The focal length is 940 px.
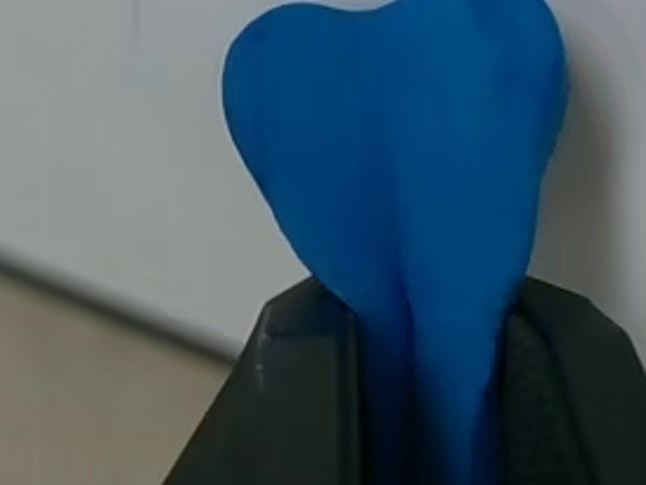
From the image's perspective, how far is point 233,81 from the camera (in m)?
0.10

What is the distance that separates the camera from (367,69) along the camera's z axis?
0.09 meters

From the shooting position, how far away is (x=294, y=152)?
3.59 inches

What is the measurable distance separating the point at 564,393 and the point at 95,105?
7.8cm

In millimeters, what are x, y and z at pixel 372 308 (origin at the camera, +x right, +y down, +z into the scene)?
(4, 6, 84)

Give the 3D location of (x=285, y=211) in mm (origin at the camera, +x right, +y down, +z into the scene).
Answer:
(-4, -3, 90)

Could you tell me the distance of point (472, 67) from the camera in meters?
0.09

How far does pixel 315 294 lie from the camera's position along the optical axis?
8.8cm

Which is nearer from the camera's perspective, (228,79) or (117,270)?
(228,79)

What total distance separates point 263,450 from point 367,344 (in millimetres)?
18

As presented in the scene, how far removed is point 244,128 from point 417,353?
0.094 feet

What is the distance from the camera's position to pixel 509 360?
0.08 metres

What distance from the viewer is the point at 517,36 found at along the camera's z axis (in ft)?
0.29

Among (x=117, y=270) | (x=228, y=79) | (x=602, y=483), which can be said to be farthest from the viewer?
(x=117, y=270)

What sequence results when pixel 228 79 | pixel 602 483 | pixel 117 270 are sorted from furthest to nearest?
pixel 117 270, pixel 228 79, pixel 602 483

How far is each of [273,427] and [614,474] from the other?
2.4 cm

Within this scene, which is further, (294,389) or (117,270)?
(117,270)

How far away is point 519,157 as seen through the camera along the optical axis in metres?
0.09

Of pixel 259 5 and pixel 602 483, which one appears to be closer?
pixel 602 483

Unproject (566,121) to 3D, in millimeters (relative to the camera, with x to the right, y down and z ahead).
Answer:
(27, -14, 105)

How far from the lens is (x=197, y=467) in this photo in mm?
69

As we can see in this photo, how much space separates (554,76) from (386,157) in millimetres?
18
